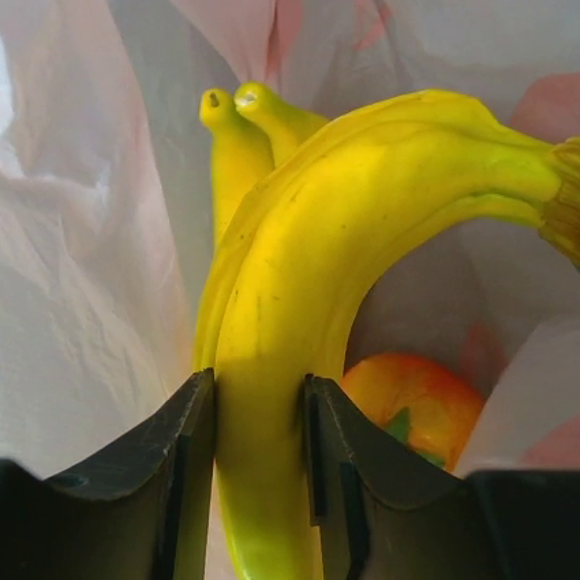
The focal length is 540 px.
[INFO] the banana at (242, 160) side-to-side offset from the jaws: left by 0.9 cm
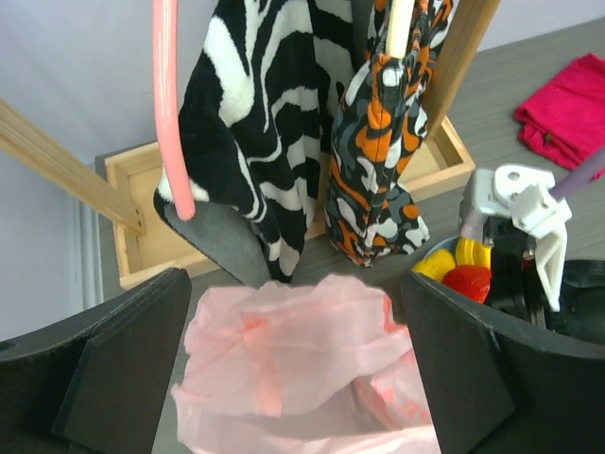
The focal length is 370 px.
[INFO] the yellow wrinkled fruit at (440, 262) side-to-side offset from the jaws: right by 19.2 cm
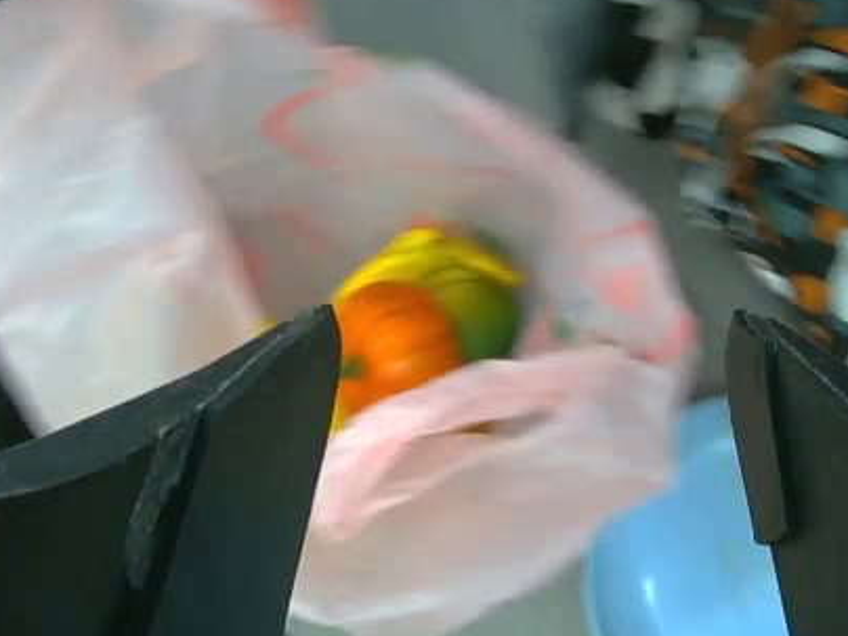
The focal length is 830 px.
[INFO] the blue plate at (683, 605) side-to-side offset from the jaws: right by 7.8 cm
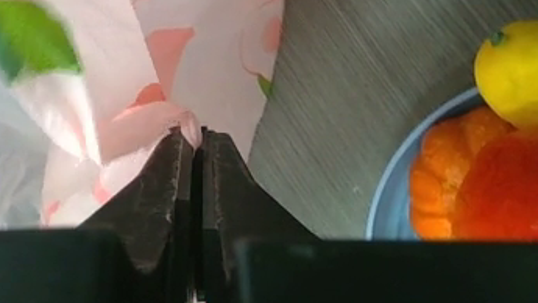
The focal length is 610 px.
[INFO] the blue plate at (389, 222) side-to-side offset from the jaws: right by 9.7 cm
